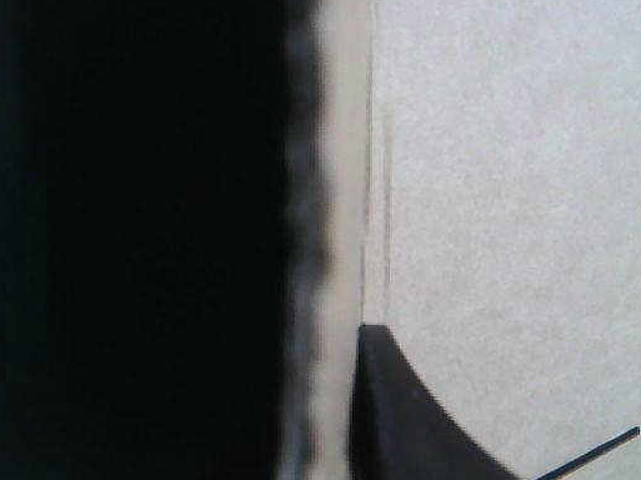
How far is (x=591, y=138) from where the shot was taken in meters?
0.174

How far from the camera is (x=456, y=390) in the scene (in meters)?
0.180

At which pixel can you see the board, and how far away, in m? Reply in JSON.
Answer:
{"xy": [546, 193], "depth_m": 0.172}

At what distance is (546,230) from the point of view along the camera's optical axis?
0.177m

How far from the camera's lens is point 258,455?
7.7 cm

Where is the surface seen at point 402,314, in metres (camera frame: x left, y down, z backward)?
(-0.021, 0.019, -0.159)

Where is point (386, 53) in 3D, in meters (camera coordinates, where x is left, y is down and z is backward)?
(-0.014, -0.040, -0.131)

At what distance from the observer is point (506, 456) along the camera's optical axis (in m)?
0.203

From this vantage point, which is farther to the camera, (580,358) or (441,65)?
(580,358)

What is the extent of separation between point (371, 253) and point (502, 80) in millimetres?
54

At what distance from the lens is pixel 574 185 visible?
177 mm

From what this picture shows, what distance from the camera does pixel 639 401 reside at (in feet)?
0.776

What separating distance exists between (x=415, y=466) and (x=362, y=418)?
2.7 centimetres

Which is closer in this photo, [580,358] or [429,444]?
[429,444]

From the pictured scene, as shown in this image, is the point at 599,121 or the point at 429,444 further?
the point at 599,121

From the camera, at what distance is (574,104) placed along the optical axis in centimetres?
16.5

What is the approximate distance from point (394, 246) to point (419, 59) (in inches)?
1.76

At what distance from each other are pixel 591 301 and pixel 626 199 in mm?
35
